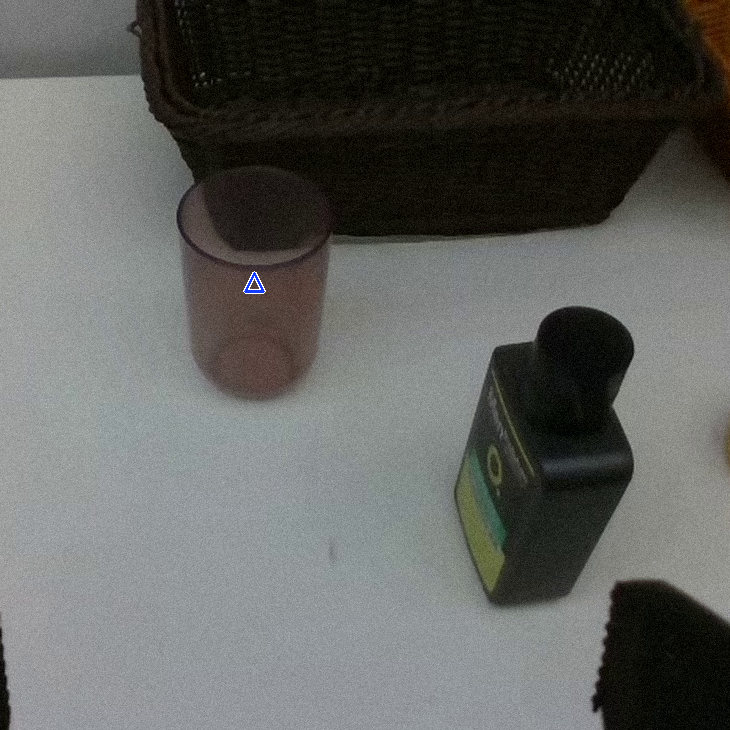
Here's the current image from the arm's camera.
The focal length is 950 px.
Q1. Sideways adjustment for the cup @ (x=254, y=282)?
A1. 1.1 centimeters left.

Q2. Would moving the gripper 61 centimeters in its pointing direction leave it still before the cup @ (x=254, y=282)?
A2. No.

